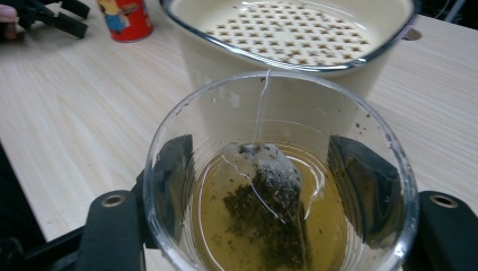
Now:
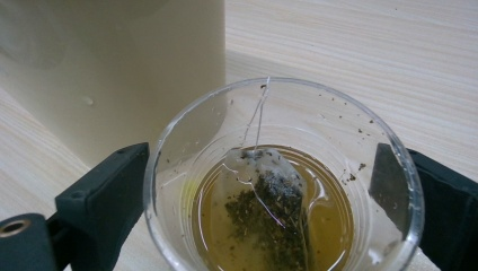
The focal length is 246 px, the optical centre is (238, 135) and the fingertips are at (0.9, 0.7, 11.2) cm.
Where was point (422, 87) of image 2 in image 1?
out of view
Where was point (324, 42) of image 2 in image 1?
[432, 95]
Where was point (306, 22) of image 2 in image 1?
[414, 70]
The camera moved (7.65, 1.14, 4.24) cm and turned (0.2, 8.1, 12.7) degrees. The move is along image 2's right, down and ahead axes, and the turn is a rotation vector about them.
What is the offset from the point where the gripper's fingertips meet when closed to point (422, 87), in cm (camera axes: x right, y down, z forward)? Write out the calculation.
Match in image 1: out of view, so can't triangulate
Depth ~ 22.4 cm
Right of the camera = (x - centre x) * depth / focal length = (422 - 238) * 22.4 / 246 = 16.8 cm
Down from the camera = (y - centre y) * depth / focal length = (87 - 135) * 22.4 / 246 = -4.4 cm
Offset = (right, down, depth) - fingertips = (16.8, -4.4, 22.4) - (0.9, 0.7, 11.2) = (15.9, -5.1, 11.2) cm
Is that point where the fingertips would close? no
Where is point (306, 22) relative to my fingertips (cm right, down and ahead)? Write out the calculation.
Match in image 1: (414, 70)
Lens distortion: small
With the camera's turn undone = (414, 70) rotated by (-0.2, -8.1, -12.7) degrees = (350, 46)
Parallax in x = 350 - 306 = 44 px
Pixels from centre = 350 - 238 = 112 px
Depth = (focal length * move right - pixels from centre * move ahead) / parallax = (246 * 7.65 - 112 * 4.24) / 44 = (1881.9 - 474.88) / 44 = 1407.02 / 44 = 32.0 cm
Right of the camera = (x - centre x) * depth / focal length = (306 - 238) * 32.0 / 246 = 8.8 cm
Down from the camera = (y - centre y) * depth / focal length = (22 - 135) * 32.0 / 246 = -14.7 cm
Offset = (right, down, depth) - fingertips = (8.8, -14.7, 32.0) - (0.9, 0.7, 11.2) = (7.9, -15.4, 20.8) cm
Is that point where the fingertips would close? no
